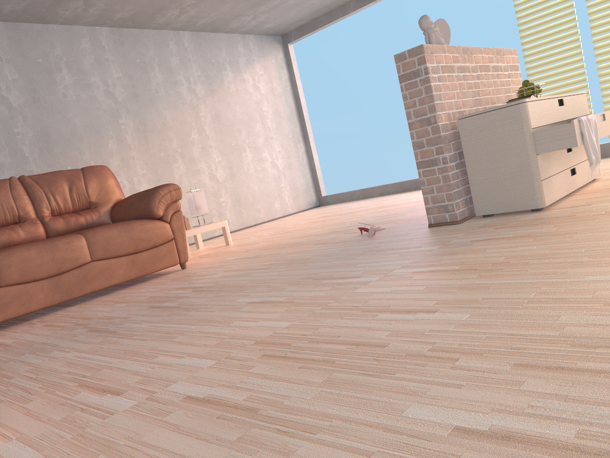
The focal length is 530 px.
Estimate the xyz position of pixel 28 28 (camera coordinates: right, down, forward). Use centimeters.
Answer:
(-262, -190, 501)

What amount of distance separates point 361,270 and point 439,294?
0.71 metres

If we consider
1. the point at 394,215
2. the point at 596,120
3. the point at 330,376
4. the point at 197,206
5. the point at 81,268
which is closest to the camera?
the point at 330,376

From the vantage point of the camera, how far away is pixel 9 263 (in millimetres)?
3102

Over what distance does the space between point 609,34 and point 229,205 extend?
436cm

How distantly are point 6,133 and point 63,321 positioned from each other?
2695 mm

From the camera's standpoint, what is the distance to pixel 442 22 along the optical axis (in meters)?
3.30

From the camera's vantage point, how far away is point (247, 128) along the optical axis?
22.5 ft

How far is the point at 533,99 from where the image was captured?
2.91 meters

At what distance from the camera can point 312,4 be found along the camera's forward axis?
639cm

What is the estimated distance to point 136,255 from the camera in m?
3.70

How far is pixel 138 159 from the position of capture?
5.70m

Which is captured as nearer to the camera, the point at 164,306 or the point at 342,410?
the point at 342,410

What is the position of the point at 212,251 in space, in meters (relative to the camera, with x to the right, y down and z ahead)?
(-0.84, 0.20, 4.82)

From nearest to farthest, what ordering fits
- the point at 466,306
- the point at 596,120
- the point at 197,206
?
the point at 466,306 → the point at 596,120 → the point at 197,206

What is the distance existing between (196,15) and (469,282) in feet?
16.7

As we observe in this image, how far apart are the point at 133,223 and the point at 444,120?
2.19 meters

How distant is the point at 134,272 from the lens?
144 inches

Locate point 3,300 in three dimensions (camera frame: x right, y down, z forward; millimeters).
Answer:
(-1751, 414, 3071)

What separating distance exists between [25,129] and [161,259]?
7.24 feet

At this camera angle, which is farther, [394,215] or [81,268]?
[394,215]

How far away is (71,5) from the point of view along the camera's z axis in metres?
4.84

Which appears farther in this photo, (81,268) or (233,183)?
(233,183)
